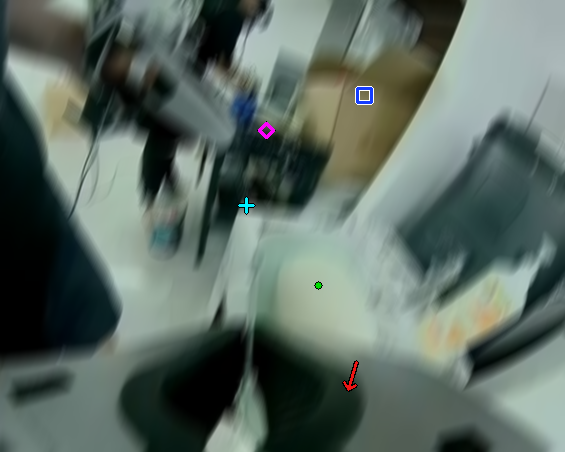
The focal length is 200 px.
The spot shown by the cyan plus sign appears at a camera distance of 111.9cm.
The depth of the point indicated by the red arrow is 4.8cm.
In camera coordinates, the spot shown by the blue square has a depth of 73.8cm.
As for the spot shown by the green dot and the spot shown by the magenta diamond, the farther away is the spot shown by the magenta diamond.
